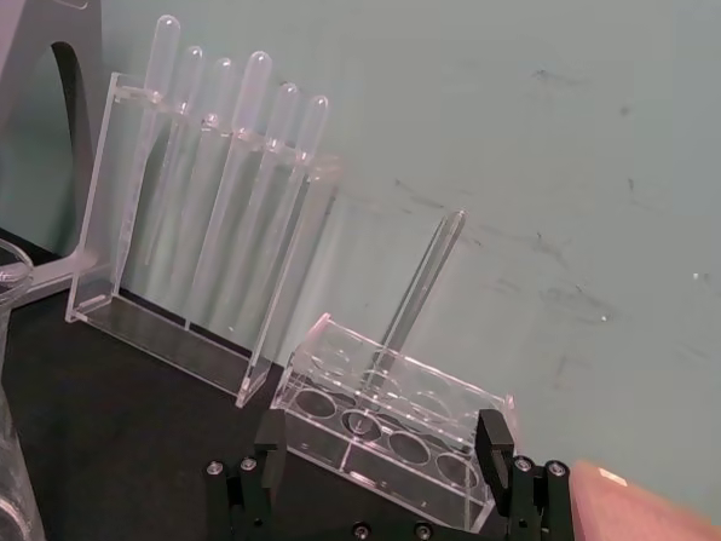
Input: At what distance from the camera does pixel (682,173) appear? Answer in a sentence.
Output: From the viewpoint of this photo, pixel (682,173) is 0.305 meters away.
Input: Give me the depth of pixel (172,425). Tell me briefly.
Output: The depth of pixel (172,425) is 0.306 meters.
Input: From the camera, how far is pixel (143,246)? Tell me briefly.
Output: The picture puts pixel (143,246) at a depth of 0.412 meters.
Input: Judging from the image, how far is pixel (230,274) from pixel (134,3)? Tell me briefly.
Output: Straight-line distance, pixel (230,274) to pixel (134,3): 0.222 meters.
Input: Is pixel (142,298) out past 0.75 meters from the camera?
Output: no
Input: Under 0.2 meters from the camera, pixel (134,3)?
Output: no
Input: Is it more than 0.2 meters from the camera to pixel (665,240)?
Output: yes
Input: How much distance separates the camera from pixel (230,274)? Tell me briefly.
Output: The camera is separated from pixel (230,274) by 0.400 meters.
